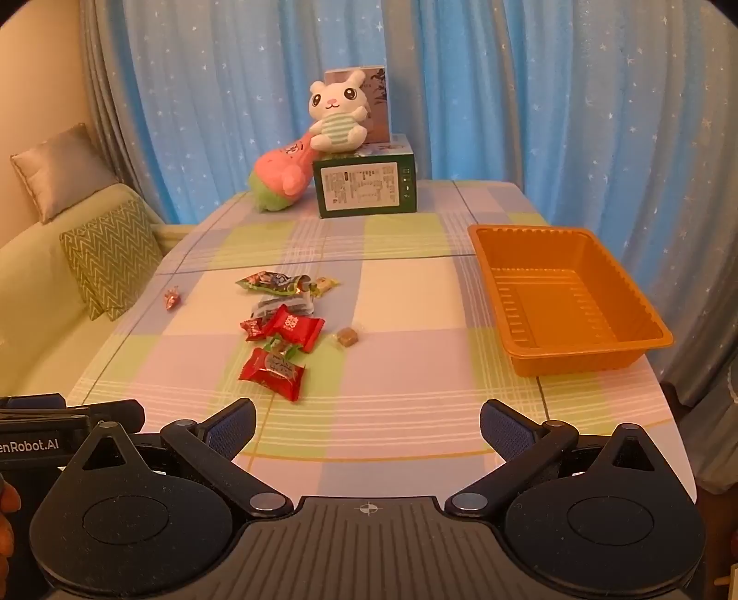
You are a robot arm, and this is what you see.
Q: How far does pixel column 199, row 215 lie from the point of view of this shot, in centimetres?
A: The camera is 135.3 cm from pixel column 199, row 215.
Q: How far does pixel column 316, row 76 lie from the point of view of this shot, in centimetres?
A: The camera is 83.2 cm from pixel column 316, row 76.
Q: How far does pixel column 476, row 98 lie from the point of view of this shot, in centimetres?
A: The camera is 76.6 cm from pixel column 476, row 98.
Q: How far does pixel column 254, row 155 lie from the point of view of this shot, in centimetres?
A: The camera is 104.3 cm from pixel column 254, row 155.
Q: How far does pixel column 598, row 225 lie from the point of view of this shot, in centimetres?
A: The camera is 79.8 cm from pixel column 598, row 225.
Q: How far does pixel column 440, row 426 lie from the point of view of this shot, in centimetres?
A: The camera is 31.6 cm from pixel column 440, row 426.
